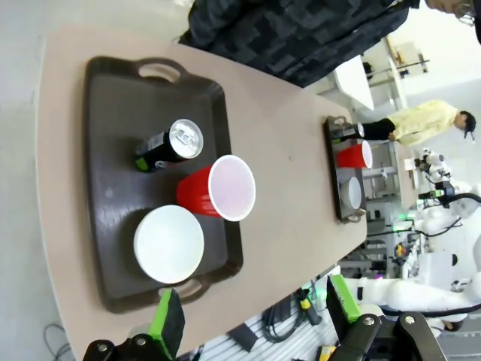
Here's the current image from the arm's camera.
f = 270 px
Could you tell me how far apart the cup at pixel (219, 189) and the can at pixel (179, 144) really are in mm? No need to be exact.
136

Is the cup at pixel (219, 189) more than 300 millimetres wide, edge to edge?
no

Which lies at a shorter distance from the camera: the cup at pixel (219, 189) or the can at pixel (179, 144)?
can

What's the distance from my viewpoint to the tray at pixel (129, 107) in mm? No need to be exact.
406

